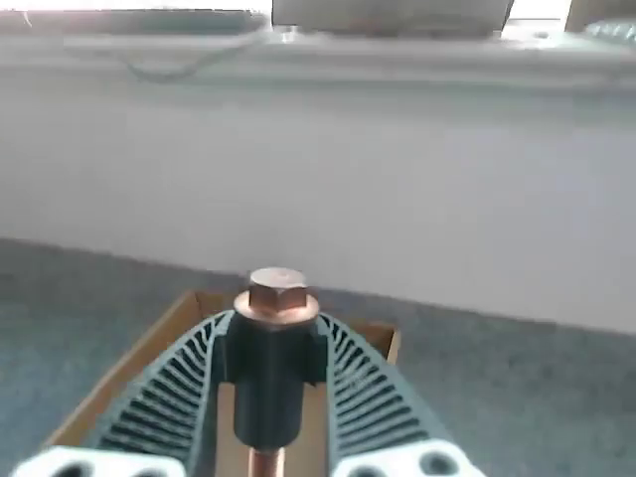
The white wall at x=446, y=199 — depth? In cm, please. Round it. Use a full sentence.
The range from the camera to the white wall at x=446, y=199 is 39 cm.
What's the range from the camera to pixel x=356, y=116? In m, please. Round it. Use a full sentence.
Pixel x=356, y=116 lies at roughly 0.38 m from the camera.
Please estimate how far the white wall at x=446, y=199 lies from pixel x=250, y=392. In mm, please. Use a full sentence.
Measured point to point, the white wall at x=446, y=199 and pixel x=250, y=392 are 319 mm apart.
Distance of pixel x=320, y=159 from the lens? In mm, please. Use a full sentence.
Looking through the camera, pixel x=320, y=159 is about 404 mm away.
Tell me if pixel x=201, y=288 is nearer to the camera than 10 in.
No.
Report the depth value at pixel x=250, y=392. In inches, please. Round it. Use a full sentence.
The distance between the lens and pixel x=250, y=392 is 4 in.
